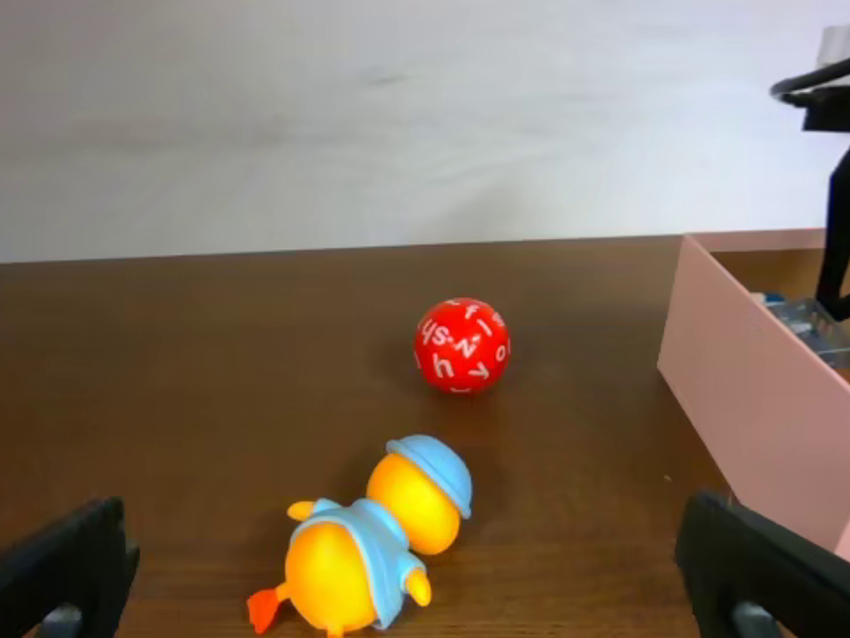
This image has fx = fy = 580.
- left or right of the gripper, the red ball?
= right
- Which is nearer the fingertip pads, the blue hat at (427, 452) or the duck?
= duck
- Please tell me the depth of the red ball as seen from the camera. Measure in inches.
= 14.6
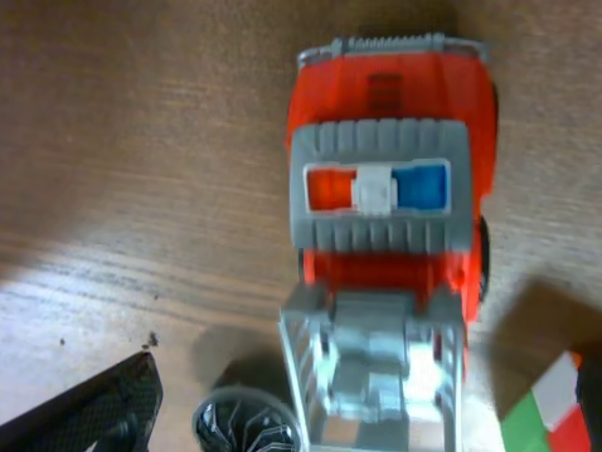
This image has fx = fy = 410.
- left or right of the gripper, the multicoloured puzzle cube at (544, 428)?
= right
- Please tell me the depth of the multicoloured puzzle cube at (544, 428) as seen from the camera. Measure in inches.
= 6.4
